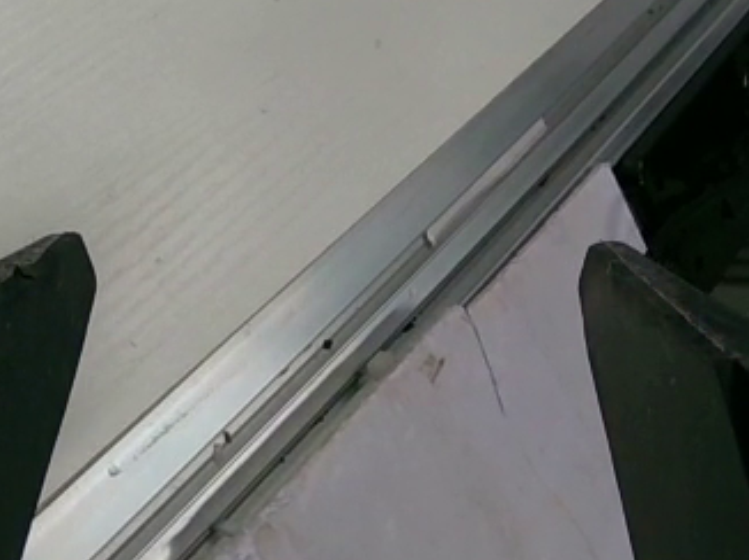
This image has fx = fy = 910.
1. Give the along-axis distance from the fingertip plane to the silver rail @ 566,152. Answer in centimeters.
13.6 centimeters
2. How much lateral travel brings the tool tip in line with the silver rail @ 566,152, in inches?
right 3.2 inches
